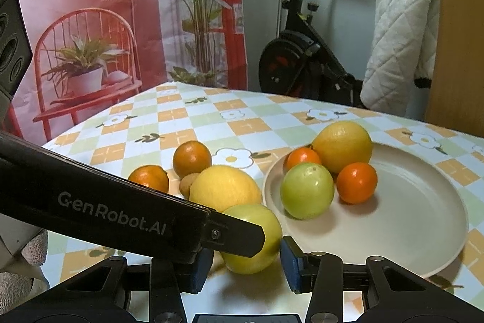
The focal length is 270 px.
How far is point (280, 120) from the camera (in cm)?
41.6
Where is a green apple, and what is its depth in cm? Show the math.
Pixel: (307, 188)
Opposite edges: (303, 163), (311, 218)
Size in pixels = sqrt((311 - 303)^2 + (218 - 163)^2) = 56 px
Real size: about 4.6 cm
Depth = focal length * real size / size in pixels = 270 * 4.6 / 56 = 22.2 cm
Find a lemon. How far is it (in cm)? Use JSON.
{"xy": [220, 188], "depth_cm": 20.0}
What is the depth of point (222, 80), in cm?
113.9
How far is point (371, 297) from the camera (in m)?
0.070
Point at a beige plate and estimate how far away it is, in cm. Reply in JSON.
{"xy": [414, 222], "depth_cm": 20.7}
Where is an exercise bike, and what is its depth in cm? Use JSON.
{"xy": [297, 64], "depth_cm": 118.7}
